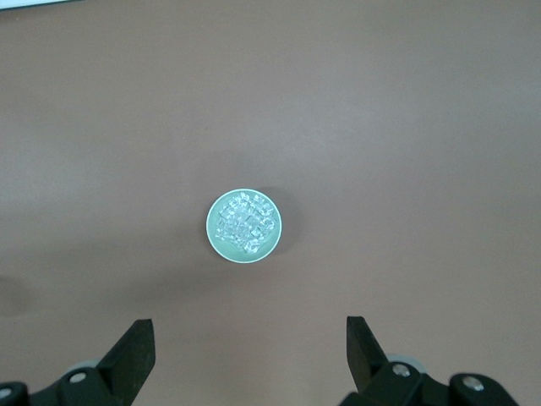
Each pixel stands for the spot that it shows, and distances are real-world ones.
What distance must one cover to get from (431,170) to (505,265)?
0.248 m

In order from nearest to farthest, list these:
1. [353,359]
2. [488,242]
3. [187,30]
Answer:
1. [353,359]
2. [187,30]
3. [488,242]

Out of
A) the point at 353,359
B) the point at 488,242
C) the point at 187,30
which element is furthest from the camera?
the point at 488,242

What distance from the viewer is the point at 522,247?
0.648 m

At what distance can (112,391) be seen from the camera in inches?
4.46

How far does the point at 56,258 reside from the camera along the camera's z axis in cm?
63.7

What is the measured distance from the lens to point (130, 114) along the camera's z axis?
613mm

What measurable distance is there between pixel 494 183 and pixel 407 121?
0.693 ft

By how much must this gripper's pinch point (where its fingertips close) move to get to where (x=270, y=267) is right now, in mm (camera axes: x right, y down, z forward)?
(6, 65, 480)

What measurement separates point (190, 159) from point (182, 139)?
4.1cm

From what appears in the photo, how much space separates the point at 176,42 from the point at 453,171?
0.581 metres

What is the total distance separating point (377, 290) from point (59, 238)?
0.635m

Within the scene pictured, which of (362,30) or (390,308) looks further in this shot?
(390,308)

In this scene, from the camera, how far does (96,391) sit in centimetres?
9.6

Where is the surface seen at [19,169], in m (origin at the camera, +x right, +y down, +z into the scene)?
(-0.485, -0.067, 0.620)

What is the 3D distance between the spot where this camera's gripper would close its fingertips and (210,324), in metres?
0.534

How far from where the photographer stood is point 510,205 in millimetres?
639

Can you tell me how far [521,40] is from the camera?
0.611 metres

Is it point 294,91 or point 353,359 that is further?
point 294,91

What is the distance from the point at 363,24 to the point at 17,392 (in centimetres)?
68.6

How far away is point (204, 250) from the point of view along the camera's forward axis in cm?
63.9

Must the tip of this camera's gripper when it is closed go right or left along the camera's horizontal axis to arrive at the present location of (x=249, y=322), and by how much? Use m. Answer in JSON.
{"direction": "left", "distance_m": 0.035}

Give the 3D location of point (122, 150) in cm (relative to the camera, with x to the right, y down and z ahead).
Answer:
(-28.6, -10.2, 62.0)

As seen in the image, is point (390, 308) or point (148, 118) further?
point (390, 308)

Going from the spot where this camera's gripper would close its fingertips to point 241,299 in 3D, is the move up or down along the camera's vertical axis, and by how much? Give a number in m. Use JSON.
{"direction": "down", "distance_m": 0.130}

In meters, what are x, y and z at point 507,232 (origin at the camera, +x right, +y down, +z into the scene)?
(0.468, 0.055, 0.644)

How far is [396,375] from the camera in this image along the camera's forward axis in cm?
10.1
